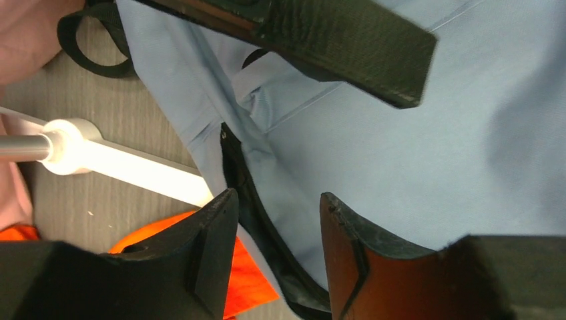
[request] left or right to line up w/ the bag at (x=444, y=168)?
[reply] Right.
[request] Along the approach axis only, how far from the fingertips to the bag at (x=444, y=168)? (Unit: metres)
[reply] 0.032 m.
